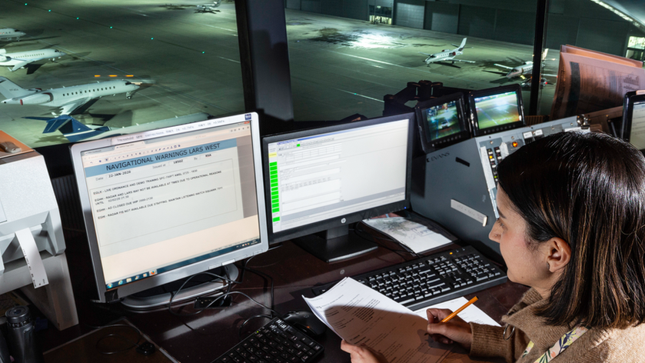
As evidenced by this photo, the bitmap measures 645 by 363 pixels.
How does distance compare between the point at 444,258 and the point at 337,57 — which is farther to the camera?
the point at 337,57

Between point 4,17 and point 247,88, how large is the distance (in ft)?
4.16

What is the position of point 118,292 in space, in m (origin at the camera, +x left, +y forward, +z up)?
(0.53, 1.24, -0.29)

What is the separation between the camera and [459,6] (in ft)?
16.0

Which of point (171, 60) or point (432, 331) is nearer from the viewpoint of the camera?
point (432, 331)

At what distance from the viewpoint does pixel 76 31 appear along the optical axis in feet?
8.71

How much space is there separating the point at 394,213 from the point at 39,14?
6.87 ft

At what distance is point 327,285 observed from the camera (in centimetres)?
139

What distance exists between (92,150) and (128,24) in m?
1.96

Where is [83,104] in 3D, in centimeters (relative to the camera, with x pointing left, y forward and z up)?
(135, 271, 44)

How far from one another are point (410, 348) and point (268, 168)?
0.62 meters

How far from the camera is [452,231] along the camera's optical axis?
1713 millimetres

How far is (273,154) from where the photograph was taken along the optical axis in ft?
4.59

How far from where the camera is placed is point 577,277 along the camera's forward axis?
78 centimetres

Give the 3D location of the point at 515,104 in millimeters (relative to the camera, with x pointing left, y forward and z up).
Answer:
(-733, 1867, 294)

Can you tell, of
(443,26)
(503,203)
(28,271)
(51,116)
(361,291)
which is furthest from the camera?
(443,26)

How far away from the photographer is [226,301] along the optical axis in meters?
1.35

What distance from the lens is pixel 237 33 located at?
2.25 m

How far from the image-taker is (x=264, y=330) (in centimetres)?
118

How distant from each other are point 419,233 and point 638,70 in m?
1.48

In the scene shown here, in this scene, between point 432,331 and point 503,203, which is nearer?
point 503,203

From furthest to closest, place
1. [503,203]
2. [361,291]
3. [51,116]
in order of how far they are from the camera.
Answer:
1. [51,116]
2. [361,291]
3. [503,203]

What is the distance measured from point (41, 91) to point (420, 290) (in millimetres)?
2299
